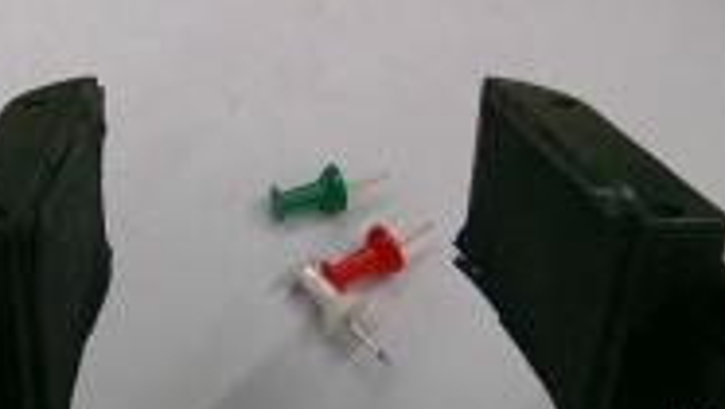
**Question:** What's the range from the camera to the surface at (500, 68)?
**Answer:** Depth: 7.6 in.

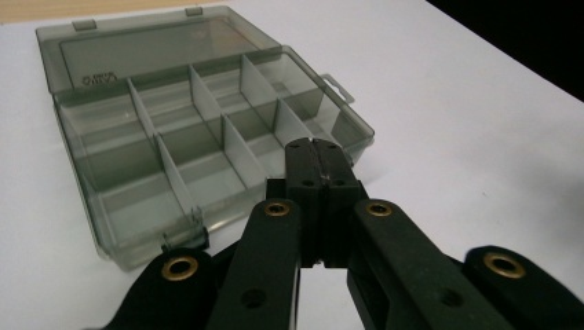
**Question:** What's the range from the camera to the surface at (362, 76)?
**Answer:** Depth: 13.7 in.

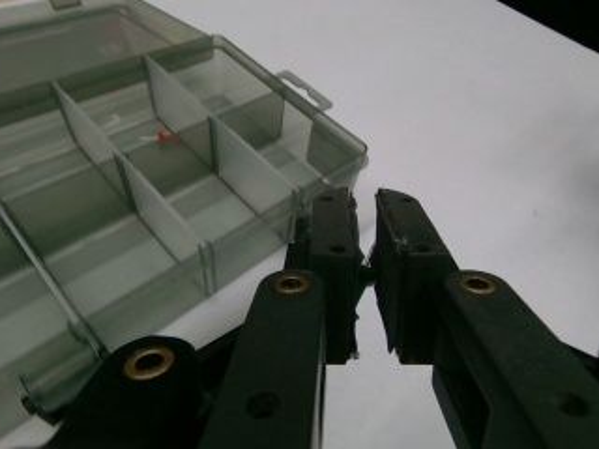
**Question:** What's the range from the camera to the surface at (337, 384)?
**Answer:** Depth: 6.7 in.

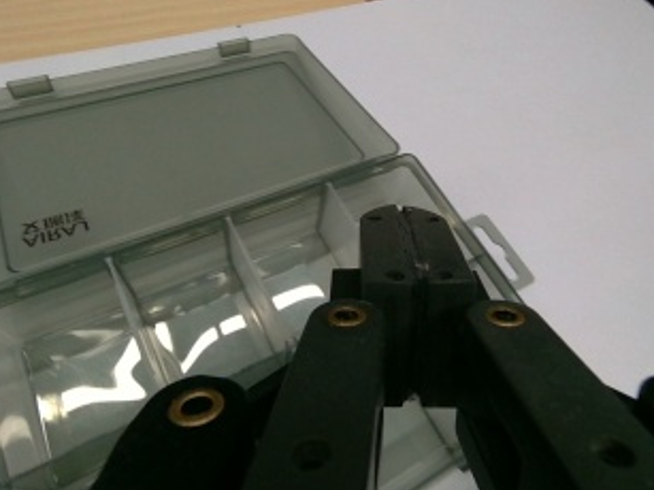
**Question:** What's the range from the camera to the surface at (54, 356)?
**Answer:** Depth: 7.9 in.

